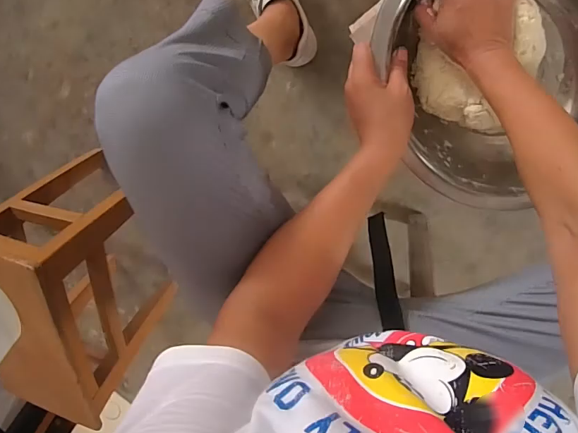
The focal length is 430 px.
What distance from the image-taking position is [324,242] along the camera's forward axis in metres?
0.400

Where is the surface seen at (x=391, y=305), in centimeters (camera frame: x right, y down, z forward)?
(10.7, 9.8, 44.9)

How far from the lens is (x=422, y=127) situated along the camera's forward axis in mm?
512

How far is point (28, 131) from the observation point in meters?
0.913

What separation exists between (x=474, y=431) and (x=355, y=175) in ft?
0.854

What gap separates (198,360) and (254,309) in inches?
3.90

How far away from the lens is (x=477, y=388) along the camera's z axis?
0.239m

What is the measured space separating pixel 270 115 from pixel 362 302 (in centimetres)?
42.6

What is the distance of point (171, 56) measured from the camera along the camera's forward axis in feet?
1.133

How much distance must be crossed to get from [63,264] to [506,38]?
24.13 inches

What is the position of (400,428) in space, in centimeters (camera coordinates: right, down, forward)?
(5.8, 12.3, 22.0)

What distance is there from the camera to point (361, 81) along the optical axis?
418 millimetres

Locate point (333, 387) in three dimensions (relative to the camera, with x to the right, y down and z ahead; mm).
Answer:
(24, 104, 248)

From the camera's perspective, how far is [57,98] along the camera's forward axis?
0.860 meters

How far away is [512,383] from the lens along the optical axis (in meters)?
0.231

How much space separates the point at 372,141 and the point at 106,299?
19.48 inches

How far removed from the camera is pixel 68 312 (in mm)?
543
